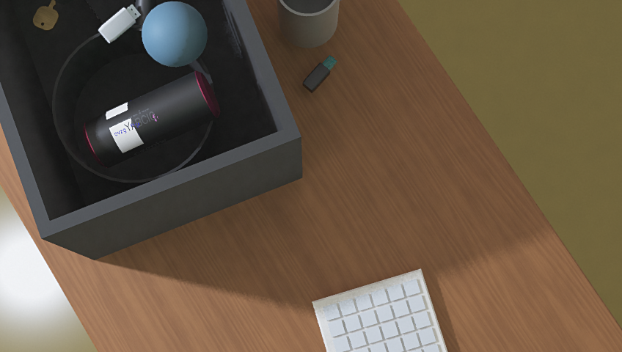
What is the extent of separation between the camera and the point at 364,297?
1.066m

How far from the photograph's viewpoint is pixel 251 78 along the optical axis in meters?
1.114

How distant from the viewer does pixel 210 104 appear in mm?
946

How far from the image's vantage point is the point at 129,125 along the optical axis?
94.6 cm

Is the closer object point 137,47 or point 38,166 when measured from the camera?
point 38,166

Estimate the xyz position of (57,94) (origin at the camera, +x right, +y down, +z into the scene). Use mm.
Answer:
(-267, -86, 992)

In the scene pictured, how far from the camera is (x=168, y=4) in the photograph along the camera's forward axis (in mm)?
949

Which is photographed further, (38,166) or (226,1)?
(226,1)

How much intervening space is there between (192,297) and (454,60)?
41.49 inches

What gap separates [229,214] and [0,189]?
974mm

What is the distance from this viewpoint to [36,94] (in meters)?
1.065

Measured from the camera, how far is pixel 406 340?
3.471 ft

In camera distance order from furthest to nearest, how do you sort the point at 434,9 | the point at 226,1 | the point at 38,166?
1. the point at 434,9
2. the point at 226,1
3. the point at 38,166

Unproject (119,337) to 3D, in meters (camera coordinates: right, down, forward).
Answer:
(-0.218, 0.184, 1.074)

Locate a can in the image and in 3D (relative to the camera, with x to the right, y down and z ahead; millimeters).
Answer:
(151, 119), at (-160, -56, 945)

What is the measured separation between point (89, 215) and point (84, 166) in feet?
0.367

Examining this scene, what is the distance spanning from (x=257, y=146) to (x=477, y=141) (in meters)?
0.336

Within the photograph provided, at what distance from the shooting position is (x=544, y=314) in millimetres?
1080
